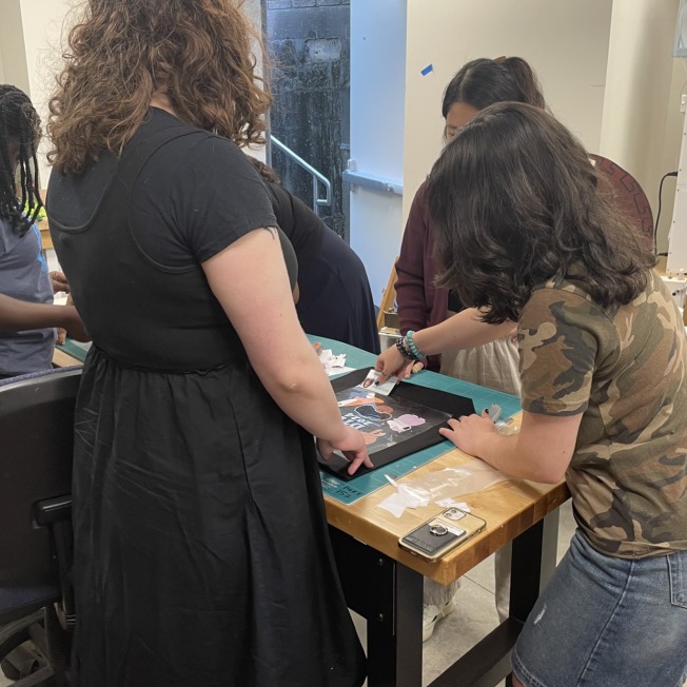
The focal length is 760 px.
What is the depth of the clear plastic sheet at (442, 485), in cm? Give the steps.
Edges: (378, 506), (503, 475)
True span ~ 20.6 cm
Apparent span = sqrt((503 - 378)**2 + (506 - 475)**2) = 129 px
Distance = focal length * true span / apparent span = 760 * 20.6 / 129 = 121.4 cm
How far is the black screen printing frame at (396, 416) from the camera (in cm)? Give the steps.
Edges: (318, 460), (471, 400)
True span ~ 32.1 cm
Apparent span = sqrt((471 - 318)**2 + (460 - 400)**2) = 164 px
Distance = focal length * true span / apparent span = 760 * 32.1 / 164 = 148.8 cm
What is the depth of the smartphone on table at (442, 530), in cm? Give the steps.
Edges: (412, 553), (473, 514)
True span ~ 10.3 cm
Apparent span = sqrt((473 - 412)**2 + (553 - 514)**2) = 72 px
Distance = focal length * true span / apparent span = 760 * 10.3 / 72 = 108.7 cm
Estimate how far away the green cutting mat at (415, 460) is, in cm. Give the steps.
Edges: (311, 337), (519, 407)
True span ~ 38.3 cm
Apparent span = sqrt((519 - 311)**2 + (407 - 337)**2) = 219 px
Distance = focal length * true span / apparent span = 760 * 38.3 / 219 = 132.9 cm
